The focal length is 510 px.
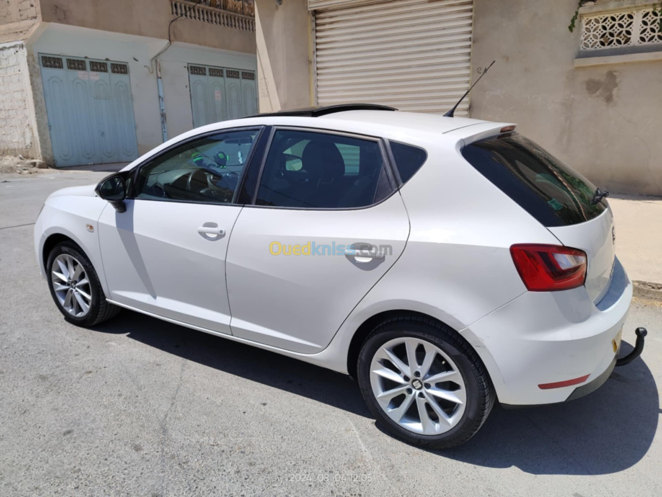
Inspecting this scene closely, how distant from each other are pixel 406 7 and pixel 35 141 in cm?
1100

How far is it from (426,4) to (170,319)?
277 inches

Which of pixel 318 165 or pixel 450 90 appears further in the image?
pixel 450 90

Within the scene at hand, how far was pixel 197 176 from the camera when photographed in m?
3.42

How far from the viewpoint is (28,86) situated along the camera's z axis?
44.7 feet

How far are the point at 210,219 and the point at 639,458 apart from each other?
8.76ft

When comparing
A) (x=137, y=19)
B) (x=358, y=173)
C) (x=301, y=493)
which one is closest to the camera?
(x=301, y=493)

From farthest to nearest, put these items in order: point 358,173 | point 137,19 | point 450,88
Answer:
point 137,19, point 450,88, point 358,173

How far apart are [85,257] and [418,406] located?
9.08ft

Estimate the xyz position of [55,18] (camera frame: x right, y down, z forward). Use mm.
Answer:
(-6984, -5831, 12992)

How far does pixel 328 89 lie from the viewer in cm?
970

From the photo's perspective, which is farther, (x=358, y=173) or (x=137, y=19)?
(x=137, y=19)

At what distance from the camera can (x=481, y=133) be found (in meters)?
2.77

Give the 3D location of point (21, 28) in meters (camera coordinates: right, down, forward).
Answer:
(-8.01, -5.68, 13.27)

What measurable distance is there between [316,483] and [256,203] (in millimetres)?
1558

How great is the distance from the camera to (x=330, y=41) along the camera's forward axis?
9.38m

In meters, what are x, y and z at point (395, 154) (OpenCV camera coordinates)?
(0.34, -0.49, 2.70)

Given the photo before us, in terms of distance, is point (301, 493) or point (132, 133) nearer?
point (301, 493)

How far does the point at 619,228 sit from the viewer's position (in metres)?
6.12

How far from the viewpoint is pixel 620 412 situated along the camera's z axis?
9.75ft

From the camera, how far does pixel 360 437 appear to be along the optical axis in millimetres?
2795

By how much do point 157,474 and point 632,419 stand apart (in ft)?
8.49

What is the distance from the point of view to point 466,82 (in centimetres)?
831
